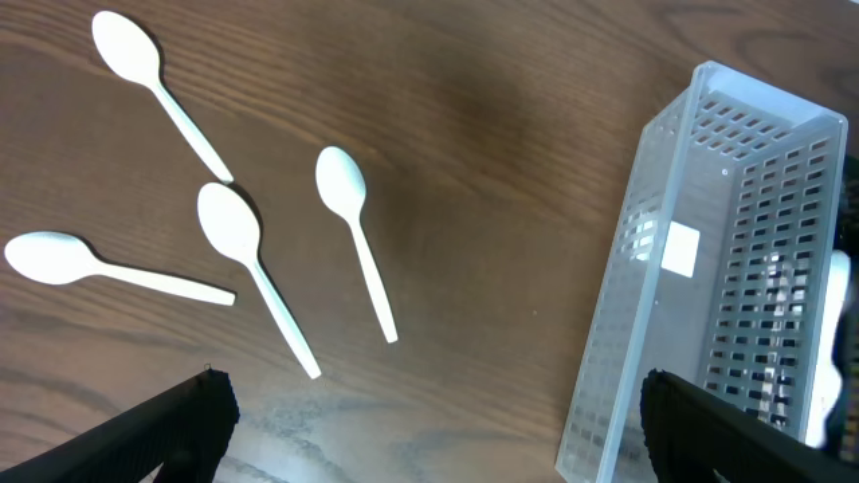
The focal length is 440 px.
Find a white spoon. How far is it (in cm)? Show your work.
Location: (341, 185)
Edges: (328, 148), (393, 341)
Apparent size = √((393 - 328)² + (341 - 148)²) = 204 px
True size ≈ 16.8 cm
Distance = focal length × true size / apparent size = 440 × 16.8 / 204 = 36.2 cm
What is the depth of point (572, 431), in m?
0.33
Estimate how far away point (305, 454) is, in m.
0.32
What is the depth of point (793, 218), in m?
0.34
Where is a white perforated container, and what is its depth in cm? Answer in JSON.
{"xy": [708, 314], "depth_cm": 38.4}
